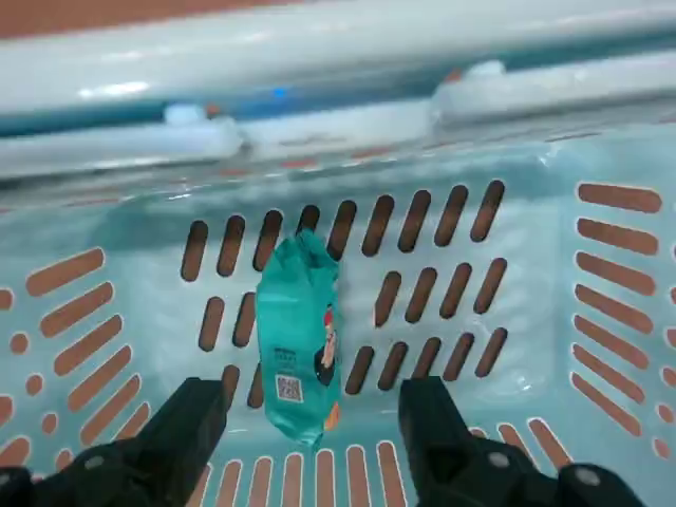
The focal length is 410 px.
How do point (650, 235) and point (499, 420) compare, which is closer to the camera? Answer: point (650, 235)
How do the basket near (592, 317) and point (606, 483) compare, which is closer to the camera? Answer: point (606, 483)
Need depth of the potato chips near (297, 349) from the camera. (Unit: m) Answer: ~0.210 m
Under 0.4 m from the camera, point (616, 427)? Answer: yep
